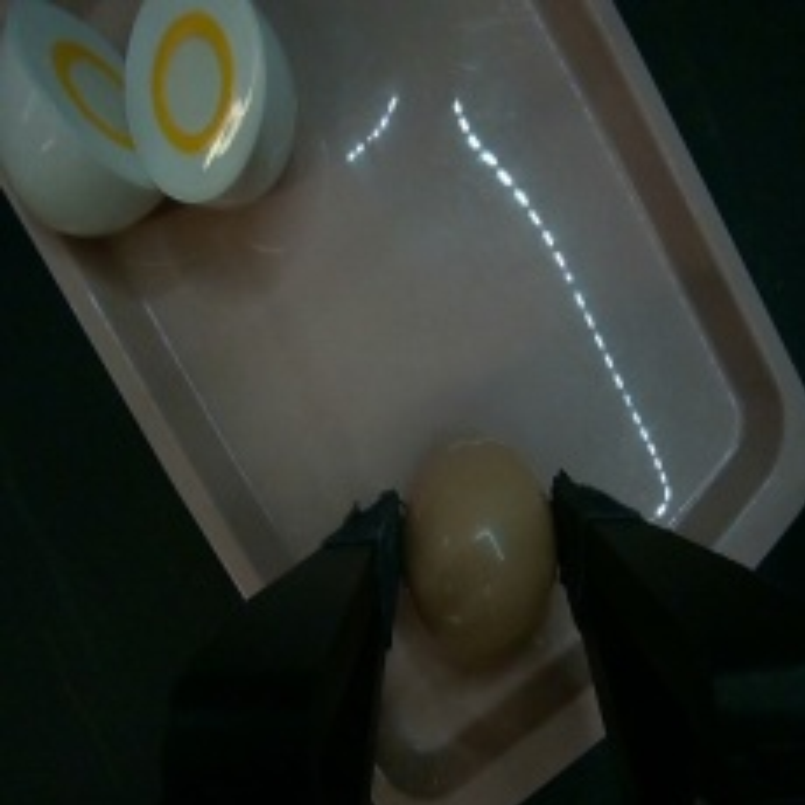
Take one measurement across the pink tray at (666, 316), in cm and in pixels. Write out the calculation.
Actual size ≈ 16.1 cm
Edge pixels: (158, 458), (703, 185)
Apparent size = √((703 − 158)² + (458 − 185)²) = 610 px
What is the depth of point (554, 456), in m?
0.162
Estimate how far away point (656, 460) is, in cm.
16.3
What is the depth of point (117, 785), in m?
0.159
